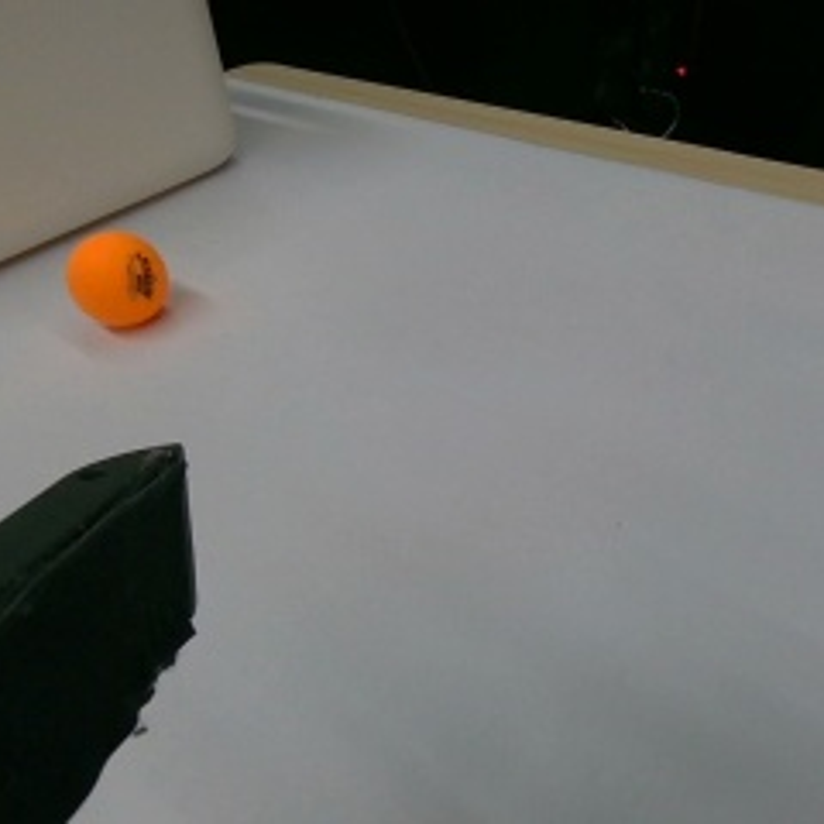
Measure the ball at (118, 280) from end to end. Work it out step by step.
Physical size ≈ 4.2 cm
Edge pixels: (118, 231), (118, 331)
Apparent size = 331 − 231 = 100 px
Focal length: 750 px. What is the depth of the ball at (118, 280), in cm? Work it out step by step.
Distance from the camera = focal length × physical size / apparent size = 750 × 4.2 / 100 = 31.5 cm
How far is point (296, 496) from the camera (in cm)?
24.4
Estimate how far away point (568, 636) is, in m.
0.198
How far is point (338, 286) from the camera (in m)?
0.345
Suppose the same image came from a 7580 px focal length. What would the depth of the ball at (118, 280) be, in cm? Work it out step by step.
Distance from the camera = focal length × physical size / apparent size = 7580 × 4.2 / 100 = 318.4 cm
